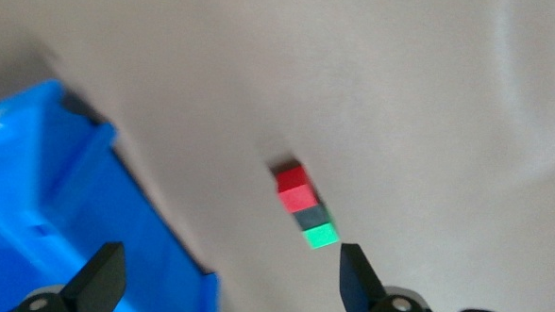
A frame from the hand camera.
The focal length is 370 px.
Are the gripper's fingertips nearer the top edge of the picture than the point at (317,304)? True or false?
True.
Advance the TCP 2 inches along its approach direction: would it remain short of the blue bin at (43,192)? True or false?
True.
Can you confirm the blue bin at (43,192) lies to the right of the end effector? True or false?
False.
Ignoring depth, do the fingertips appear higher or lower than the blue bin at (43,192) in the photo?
Lower.
